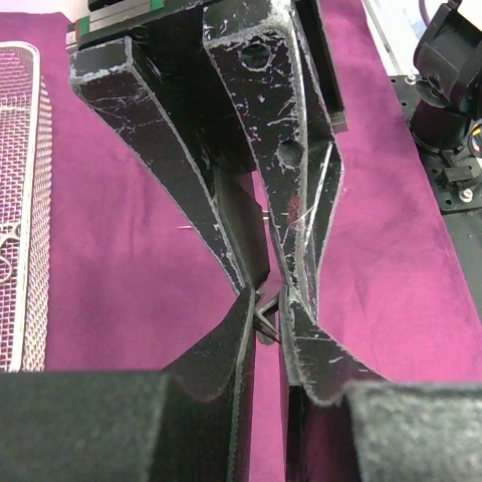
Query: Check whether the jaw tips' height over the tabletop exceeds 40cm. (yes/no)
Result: No
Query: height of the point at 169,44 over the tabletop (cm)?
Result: ~27.4cm
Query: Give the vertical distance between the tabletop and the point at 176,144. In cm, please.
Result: ~24.9cm
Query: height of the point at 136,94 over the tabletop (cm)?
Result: ~26.7cm
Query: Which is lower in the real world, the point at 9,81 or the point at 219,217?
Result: The point at 9,81
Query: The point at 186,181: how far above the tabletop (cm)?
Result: ~23.5cm
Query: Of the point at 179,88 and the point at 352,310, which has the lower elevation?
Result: The point at 352,310
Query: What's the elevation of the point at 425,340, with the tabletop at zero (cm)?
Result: ~0.0cm
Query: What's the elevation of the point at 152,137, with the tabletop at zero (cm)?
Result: ~25.1cm
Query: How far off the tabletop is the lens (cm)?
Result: ~35.3cm
